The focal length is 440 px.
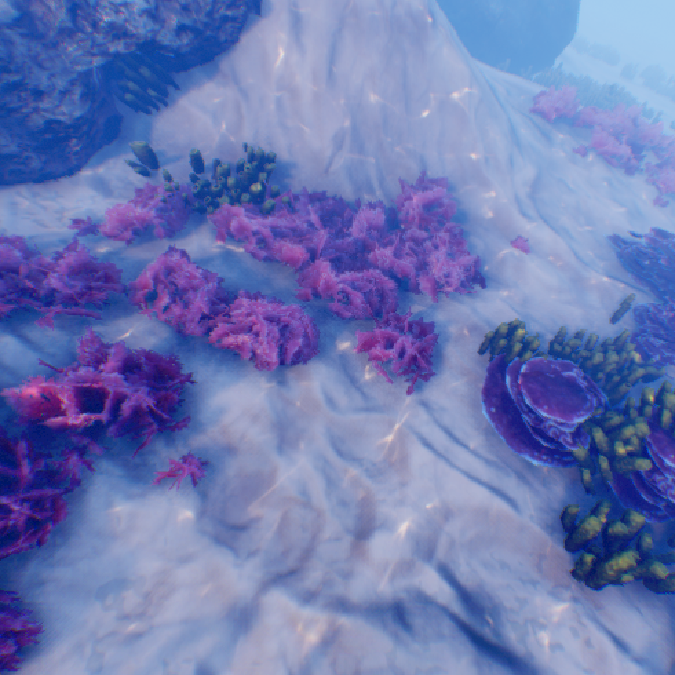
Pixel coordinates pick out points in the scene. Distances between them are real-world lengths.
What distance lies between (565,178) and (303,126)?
7.07m

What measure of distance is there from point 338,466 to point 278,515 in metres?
0.84

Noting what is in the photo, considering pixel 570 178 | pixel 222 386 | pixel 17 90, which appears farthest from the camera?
pixel 570 178

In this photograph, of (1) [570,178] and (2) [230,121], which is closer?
(2) [230,121]

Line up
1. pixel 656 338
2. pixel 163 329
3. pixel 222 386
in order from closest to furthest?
1. pixel 222 386
2. pixel 163 329
3. pixel 656 338

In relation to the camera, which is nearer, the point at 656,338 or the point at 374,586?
the point at 374,586

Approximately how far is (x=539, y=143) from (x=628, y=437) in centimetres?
877

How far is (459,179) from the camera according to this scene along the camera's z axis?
355 inches

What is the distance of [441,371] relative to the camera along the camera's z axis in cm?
645

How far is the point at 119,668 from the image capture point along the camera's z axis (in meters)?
3.80

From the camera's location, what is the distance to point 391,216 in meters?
8.42

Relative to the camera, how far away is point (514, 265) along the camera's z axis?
328 inches

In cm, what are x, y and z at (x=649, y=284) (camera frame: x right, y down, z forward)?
(680, -116, 893)

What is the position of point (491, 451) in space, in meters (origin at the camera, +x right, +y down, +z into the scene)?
(2.03, 1.47, 5.70)

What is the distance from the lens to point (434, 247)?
8.04m

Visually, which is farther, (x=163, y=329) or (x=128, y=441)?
(x=163, y=329)

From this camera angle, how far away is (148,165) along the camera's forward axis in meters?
7.71

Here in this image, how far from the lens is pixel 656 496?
5.24 metres

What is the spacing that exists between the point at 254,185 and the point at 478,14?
1387cm

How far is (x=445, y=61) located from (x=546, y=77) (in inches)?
467

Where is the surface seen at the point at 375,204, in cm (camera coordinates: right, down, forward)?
(73, -249, 801)

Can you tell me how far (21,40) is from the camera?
6.20 m

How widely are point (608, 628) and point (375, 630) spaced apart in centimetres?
241
